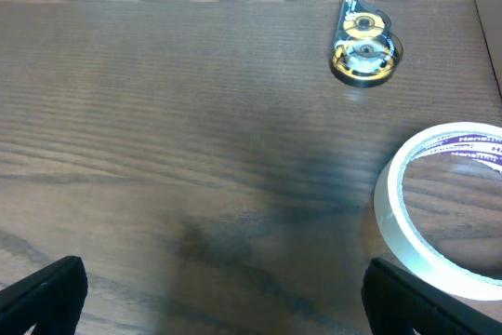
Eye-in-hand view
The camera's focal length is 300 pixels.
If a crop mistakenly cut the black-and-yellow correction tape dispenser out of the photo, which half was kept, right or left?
left

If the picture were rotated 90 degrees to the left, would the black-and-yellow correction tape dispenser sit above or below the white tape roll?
below

